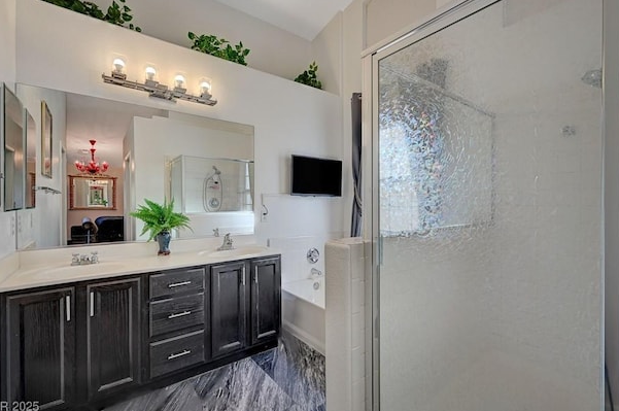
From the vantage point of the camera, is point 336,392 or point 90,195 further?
point 90,195

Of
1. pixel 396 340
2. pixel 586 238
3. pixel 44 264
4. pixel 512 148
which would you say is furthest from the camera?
pixel 44 264

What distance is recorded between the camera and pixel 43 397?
1603mm

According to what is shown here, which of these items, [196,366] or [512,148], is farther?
[196,366]

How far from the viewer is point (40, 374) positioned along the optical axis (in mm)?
1595

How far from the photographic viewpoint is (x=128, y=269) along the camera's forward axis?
74.0 inches

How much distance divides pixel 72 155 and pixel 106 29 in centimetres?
100

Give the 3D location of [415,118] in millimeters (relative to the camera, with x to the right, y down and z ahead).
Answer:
(493, -403, 1321)

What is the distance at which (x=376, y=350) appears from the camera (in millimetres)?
1430

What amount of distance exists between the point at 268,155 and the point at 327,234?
1.25 metres

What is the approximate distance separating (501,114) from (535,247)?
0.52 metres

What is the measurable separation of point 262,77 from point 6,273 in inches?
99.4

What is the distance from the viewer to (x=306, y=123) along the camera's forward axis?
337cm

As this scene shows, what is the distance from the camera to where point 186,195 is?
8.60 feet

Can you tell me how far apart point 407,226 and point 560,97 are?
720 millimetres

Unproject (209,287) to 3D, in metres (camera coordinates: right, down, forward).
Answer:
(-0.75, 0.62, 2.17)

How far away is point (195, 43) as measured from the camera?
2.70 meters

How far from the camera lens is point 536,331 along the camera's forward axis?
1.07m

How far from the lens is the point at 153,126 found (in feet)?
8.01

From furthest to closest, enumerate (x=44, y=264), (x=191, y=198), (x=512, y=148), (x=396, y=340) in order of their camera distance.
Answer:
1. (x=191, y=198)
2. (x=44, y=264)
3. (x=396, y=340)
4. (x=512, y=148)

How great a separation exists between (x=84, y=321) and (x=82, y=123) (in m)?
1.46

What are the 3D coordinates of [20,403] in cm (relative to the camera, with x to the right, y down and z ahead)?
(-153, 104, 154)

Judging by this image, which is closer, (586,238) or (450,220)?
(586,238)
